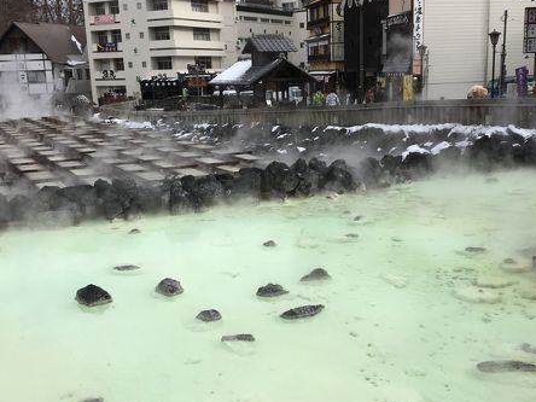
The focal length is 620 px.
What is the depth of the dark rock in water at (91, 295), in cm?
629.7
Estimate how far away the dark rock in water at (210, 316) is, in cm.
577.1
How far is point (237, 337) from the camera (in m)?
5.289
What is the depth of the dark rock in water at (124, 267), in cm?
748.4
